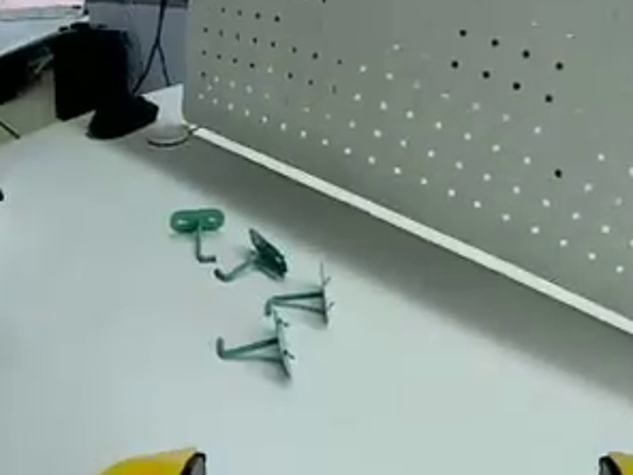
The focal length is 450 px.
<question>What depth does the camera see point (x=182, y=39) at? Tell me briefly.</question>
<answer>Looking through the camera, point (x=182, y=39) is about 210.9 cm away.</answer>
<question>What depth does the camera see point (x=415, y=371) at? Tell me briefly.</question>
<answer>Looking through the camera, point (x=415, y=371) is about 26.4 cm away.</answer>
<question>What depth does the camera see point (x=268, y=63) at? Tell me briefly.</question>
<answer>Looking through the camera, point (x=268, y=63) is about 41.9 cm away.</answer>
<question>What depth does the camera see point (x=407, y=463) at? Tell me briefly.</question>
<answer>Looking through the camera, point (x=407, y=463) is about 21.0 cm away.</answer>
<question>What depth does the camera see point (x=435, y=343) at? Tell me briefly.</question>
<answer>Looking through the camera, point (x=435, y=343) is about 28.5 cm away.</answer>
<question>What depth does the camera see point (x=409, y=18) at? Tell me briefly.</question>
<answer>Looking through the camera, point (x=409, y=18) is about 31.8 cm away.</answer>
